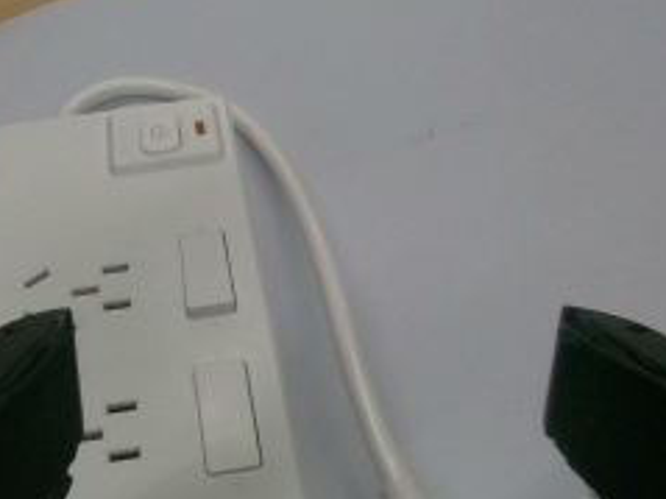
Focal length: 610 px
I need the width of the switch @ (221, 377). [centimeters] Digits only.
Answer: 1.3
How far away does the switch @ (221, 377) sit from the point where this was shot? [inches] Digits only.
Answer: 6.3
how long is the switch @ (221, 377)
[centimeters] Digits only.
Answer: 2.8
